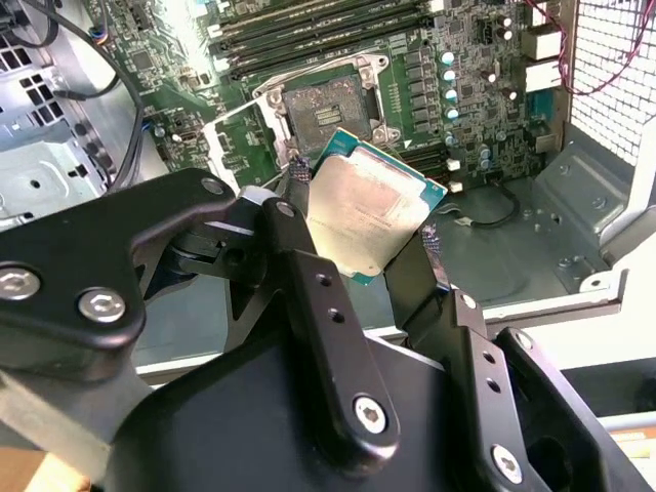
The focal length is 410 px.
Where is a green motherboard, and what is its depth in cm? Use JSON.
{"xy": [420, 77], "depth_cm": 29.5}
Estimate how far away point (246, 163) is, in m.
0.34
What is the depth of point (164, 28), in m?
0.28
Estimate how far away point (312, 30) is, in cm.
27.8
